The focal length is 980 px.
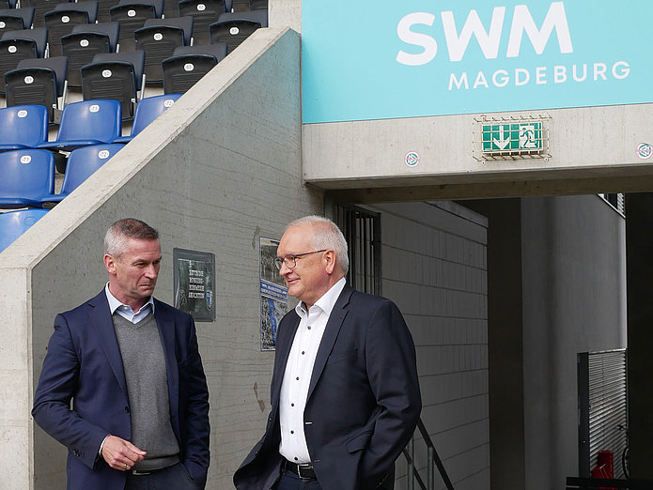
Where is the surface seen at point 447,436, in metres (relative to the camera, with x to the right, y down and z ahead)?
(1.23, 1.94, 9.98)

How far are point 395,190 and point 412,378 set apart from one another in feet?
14.6

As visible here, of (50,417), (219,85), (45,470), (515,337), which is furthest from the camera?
(515,337)

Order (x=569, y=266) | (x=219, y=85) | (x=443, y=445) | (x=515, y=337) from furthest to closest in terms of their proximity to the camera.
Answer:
(x=569, y=266), (x=515, y=337), (x=443, y=445), (x=219, y=85)

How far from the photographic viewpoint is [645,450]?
44.8 ft

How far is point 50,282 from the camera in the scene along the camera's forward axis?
3.64m

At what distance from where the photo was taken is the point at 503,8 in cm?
625

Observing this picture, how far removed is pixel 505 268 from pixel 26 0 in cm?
639

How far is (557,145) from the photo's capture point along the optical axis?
6.13 metres

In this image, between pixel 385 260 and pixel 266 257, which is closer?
pixel 266 257

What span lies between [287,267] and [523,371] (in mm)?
9361

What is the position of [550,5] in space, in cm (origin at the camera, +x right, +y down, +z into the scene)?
(140, -151, 618)

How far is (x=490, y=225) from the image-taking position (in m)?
12.0

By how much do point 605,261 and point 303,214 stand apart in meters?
15.5

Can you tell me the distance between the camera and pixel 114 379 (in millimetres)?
3055

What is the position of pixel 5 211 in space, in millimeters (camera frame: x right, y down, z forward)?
(-1856, -193, 5684)

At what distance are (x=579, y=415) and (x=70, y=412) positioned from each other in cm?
1403

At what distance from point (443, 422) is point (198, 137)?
5.70 m

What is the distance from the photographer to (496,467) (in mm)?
11836

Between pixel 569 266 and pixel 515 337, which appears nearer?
pixel 515 337

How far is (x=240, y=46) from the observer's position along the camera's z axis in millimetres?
6012

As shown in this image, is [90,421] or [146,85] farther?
[146,85]

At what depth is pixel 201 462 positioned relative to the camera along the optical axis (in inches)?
127
